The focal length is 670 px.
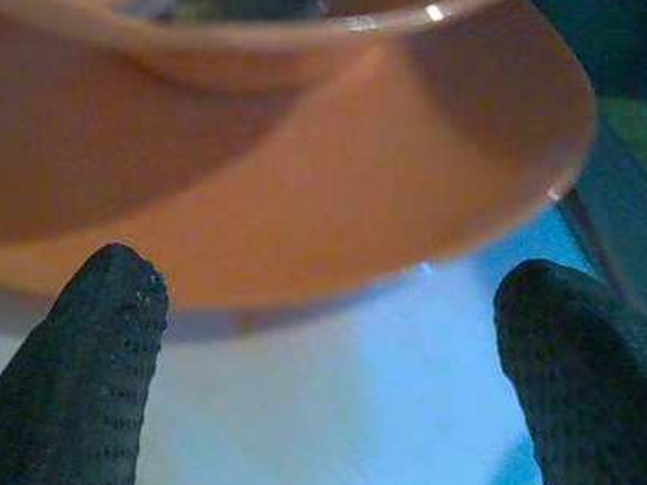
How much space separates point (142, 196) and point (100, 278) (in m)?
0.095

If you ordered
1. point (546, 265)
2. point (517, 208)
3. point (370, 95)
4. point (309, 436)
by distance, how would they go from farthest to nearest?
point (370, 95) > point (517, 208) > point (309, 436) > point (546, 265)

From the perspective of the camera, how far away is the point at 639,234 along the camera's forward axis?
187mm

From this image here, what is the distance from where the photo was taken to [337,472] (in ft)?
0.463

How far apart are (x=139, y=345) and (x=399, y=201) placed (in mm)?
109

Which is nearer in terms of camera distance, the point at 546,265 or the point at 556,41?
the point at 546,265

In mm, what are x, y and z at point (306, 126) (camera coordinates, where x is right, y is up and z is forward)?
(-5, 35, 200)

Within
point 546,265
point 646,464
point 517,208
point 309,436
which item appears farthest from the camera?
point 517,208

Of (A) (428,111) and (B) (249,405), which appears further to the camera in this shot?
(A) (428,111)

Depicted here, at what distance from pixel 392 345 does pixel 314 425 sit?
0.028 meters

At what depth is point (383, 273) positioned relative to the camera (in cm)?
16.5

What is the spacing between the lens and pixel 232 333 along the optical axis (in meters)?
0.158

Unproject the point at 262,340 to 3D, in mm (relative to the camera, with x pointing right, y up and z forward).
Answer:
(-15, -24, 158)

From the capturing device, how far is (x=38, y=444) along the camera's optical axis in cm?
5.9

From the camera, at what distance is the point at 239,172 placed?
18.7cm

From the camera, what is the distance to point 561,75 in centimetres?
19.7

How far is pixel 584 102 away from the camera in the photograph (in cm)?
19.1

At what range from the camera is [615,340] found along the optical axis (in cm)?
7.6

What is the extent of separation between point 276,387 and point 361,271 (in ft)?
0.117

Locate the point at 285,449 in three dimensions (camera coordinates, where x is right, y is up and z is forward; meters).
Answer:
(-0.009, -0.045, 0.143)

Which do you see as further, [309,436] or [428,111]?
[428,111]

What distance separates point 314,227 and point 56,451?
0.395 ft

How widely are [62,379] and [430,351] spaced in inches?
4.24
